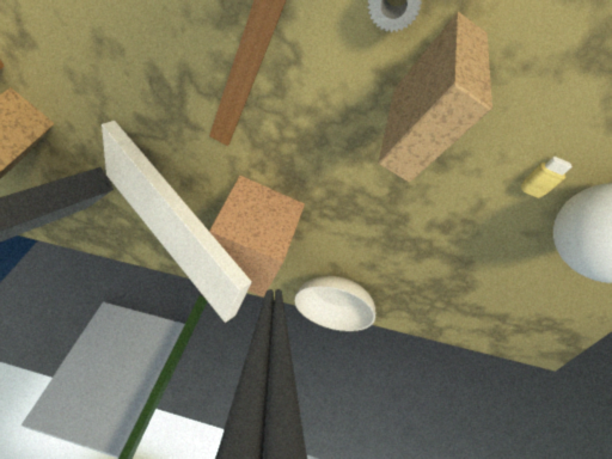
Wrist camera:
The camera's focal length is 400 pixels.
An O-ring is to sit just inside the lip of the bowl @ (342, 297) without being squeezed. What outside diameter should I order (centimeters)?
roughly 8 cm
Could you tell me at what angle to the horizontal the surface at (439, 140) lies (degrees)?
roughly 0°
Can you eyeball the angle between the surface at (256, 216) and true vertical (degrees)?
roughly 0°
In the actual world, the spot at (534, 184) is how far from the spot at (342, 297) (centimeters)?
roughly 23 cm
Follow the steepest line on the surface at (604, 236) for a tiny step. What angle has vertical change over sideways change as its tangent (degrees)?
roughly 49°
